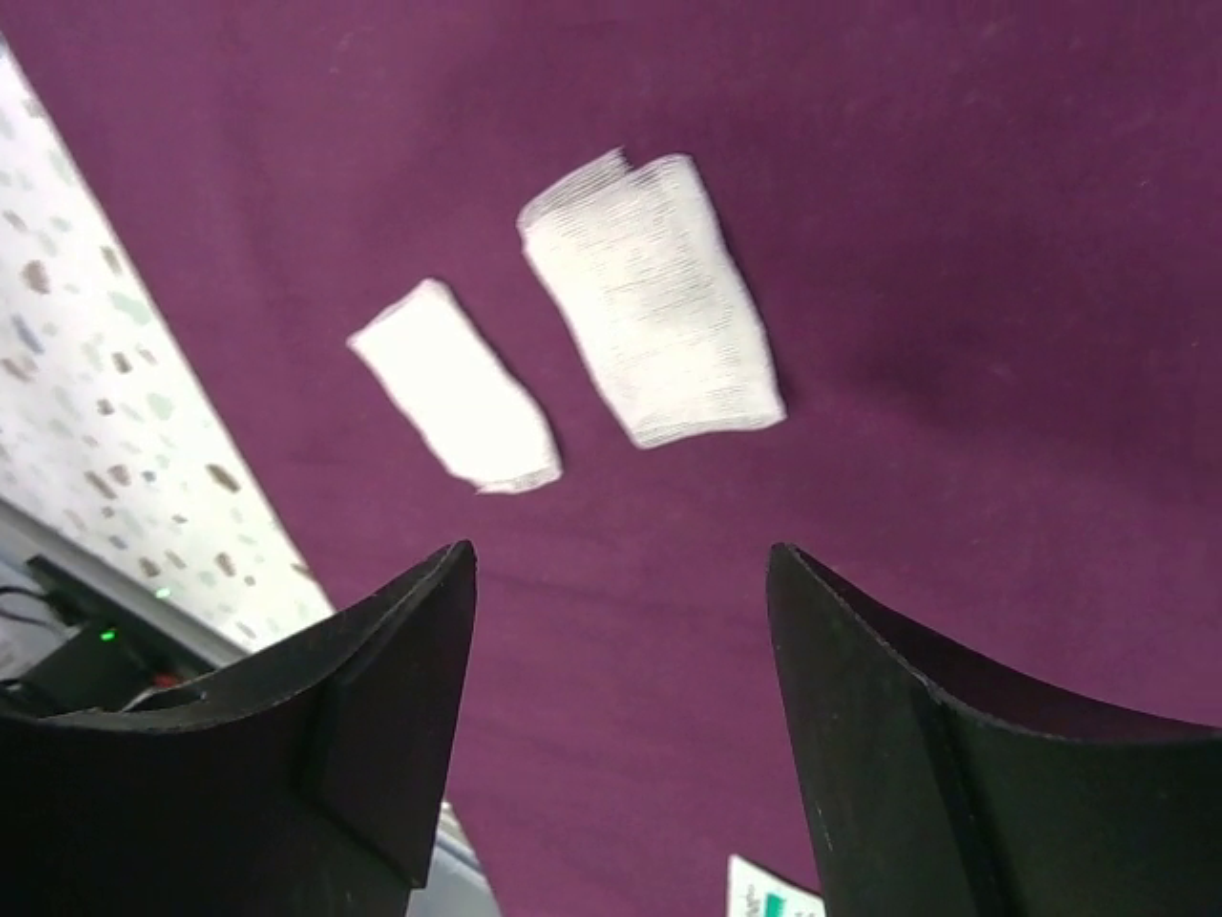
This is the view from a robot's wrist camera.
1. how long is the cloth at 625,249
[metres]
0.071 metres
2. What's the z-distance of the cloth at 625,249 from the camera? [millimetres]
176 millimetres
